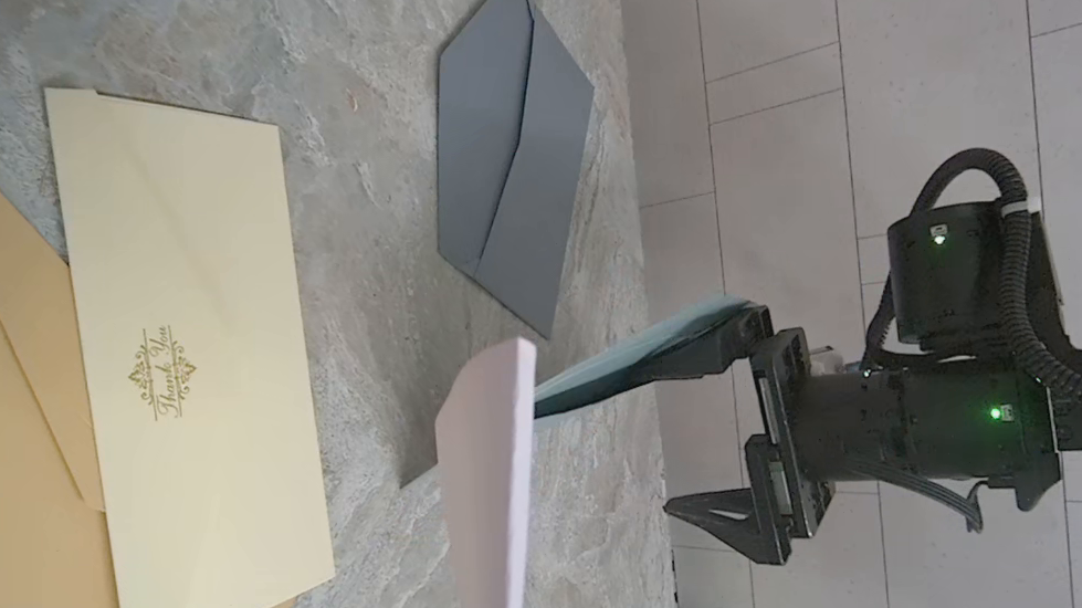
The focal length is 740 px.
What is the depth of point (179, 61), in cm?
33.2
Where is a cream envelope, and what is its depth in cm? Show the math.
Position in the image: (174, 185)
Endpoints: (87, 379), (305, 348)
Span in pixels = √((305 − 87)² + (379 − 348)²) = 220 px
Actual span ≈ 10.0 cm
Distance from the camera = focal length × actual span ÷ span in pixels = 740 × 10.0 ÷ 220 = 33.6 cm
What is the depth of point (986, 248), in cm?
39.1
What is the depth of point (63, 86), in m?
0.295
